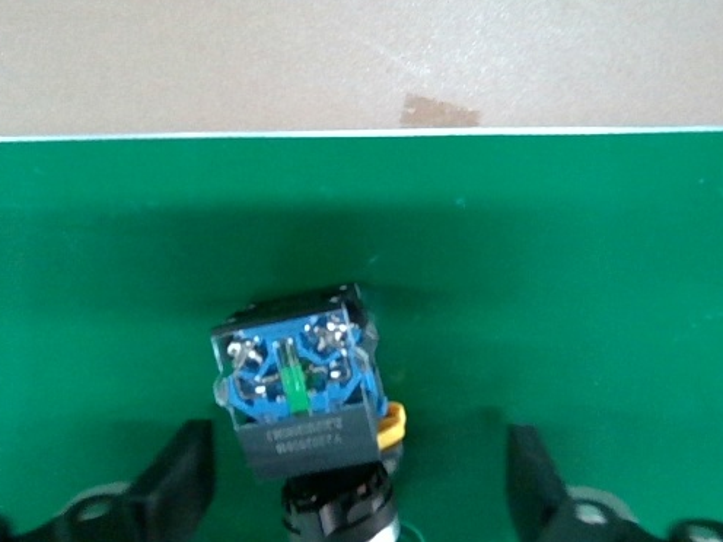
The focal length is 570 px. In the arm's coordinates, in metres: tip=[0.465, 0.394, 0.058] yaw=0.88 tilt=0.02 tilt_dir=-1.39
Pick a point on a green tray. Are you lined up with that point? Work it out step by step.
Green tray: at (642, 295)
Spot straight below the gripper: (364, 443)
Error right in the picture ≈ 0.077 m
Error up in the picture ≈ 0.045 m
Picture right, in the arm's axes = (cos(yaw), sin(yaw)) = (cos(0.88), sin(0.88)) = (0.637, 0.771)
Picture up, in the arm's axes = (-sin(yaw), cos(yaw)) = (-0.771, 0.637)
Move = error right · picture right + error up · picture up = 0.077 · (0.637, 0.771) + 0.045 · (-0.771, 0.637) = (0.014, 0.088) m
New position = tip + move = (0.465, 0.394) + (0.014, 0.088) = (0.479, 0.482) m
Length of the move = √(0.014² + 0.088²) = 0.089 m
Lined up (within 0.02 m)? 0.089 ≥ 0.02, so no
